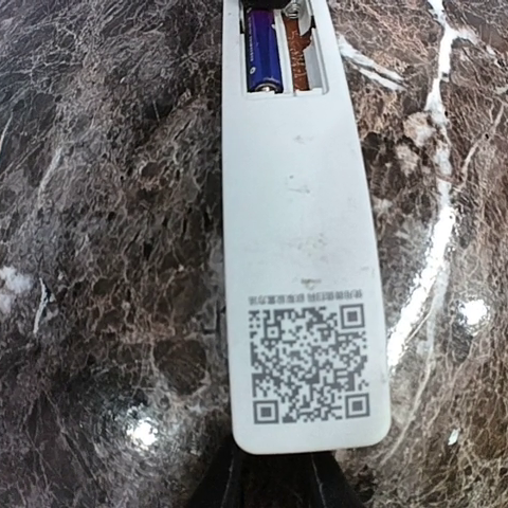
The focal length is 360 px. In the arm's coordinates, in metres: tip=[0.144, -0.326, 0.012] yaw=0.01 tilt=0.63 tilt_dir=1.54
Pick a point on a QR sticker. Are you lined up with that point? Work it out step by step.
QR sticker: pixel (308, 360)
Going straight down, the gripper lands at: (273, 444)
Error right in the image ≈ 0.007 m
Error up in the image ≈ 0.028 m
Image right, in the arm's axes = (cos(yaw), sin(yaw)) = (cos(0.01), sin(0.01)) = (1.000, 0.010)
Image up, in the arm's axes = (-sin(yaw), cos(yaw)) = (-0.010, 1.000)
Move = error right × image right + error up × image up = 0.007 × (1.000, 0.010) + 0.028 × (-0.010, 1.000) = (0.007, 0.028) m
Target = tip + move = (0.144, -0.326) + (0.007, 0.028) = (0.151, -0.298) m
Distance to move = √(0.007² + 0.028²) = 0.029 m
Lined up (within 0.02 m)? 0.029 ≥ 0.02, so no
